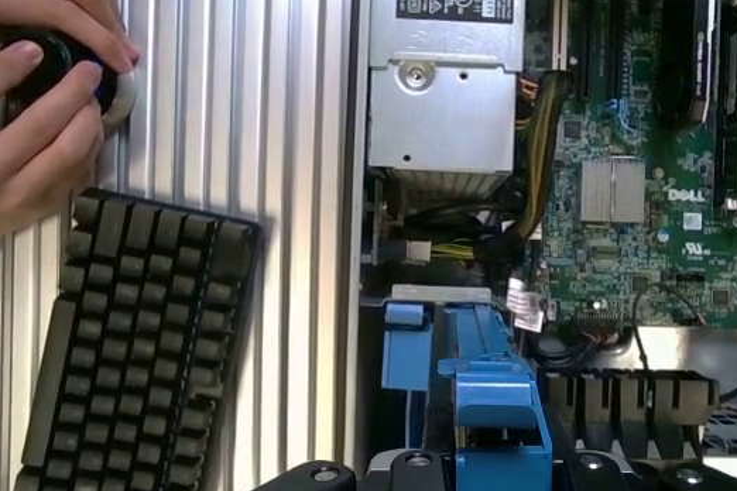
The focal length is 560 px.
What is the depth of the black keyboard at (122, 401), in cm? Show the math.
Actual span ≈ 12.0 cm
Edges: (38, 383), (214, 421)
Apparent span = √((214 - 38)² + (421 - 383)²) = 180 px
Depth = focal length · actual span / apparent span = 560 · 12.0 / 180 = 37.3 cm
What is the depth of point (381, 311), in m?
0.255
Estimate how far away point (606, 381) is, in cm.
31.9
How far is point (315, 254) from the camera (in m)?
0.409
